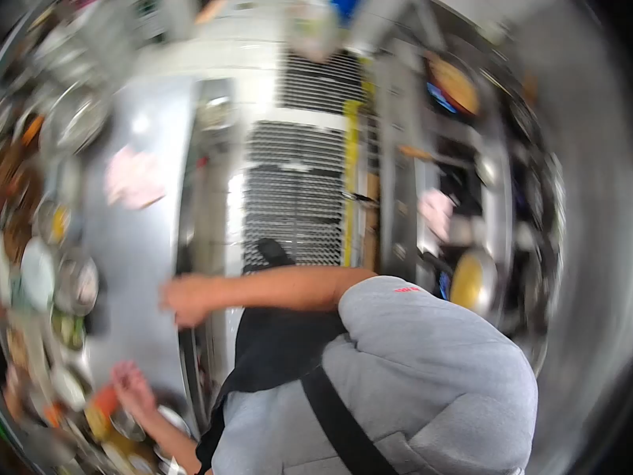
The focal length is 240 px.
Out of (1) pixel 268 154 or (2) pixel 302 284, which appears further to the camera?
(1) pixel 268 154

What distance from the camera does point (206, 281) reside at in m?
0.40

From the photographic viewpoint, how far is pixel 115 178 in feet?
1.42

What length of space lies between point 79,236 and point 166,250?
0.899 feet

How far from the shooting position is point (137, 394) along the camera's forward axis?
0.35 meters

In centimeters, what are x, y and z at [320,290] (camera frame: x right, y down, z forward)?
(0.7, 7.9, 36.0)

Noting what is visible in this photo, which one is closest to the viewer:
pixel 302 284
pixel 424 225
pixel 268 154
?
pixel 302 284

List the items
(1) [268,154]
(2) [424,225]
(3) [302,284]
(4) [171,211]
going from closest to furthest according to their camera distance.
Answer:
(3) [302,284], (4) [171,211], (2) [424,225], (1) [268,154]

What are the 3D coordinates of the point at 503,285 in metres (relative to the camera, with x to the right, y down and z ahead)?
(0.743, 0.192, 0.734)

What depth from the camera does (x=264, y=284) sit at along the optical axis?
0.38 meters

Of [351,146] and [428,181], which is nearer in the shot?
[428,181]

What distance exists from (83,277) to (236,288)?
468 millimetres

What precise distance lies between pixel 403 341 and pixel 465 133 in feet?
3.17

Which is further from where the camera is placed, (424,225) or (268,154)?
(268,154)

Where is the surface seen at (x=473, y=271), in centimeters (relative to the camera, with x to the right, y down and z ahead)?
(54.8, 11.8, 71.3)

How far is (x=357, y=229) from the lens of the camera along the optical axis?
139.2 centimetres

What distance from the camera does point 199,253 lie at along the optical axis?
3.205 feet

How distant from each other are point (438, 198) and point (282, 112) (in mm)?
1080

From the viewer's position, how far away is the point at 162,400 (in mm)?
474

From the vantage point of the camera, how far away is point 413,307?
9.21 inches

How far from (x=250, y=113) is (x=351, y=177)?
0.72 meters

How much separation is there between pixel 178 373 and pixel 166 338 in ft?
0.36

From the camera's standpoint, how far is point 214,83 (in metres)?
0.73
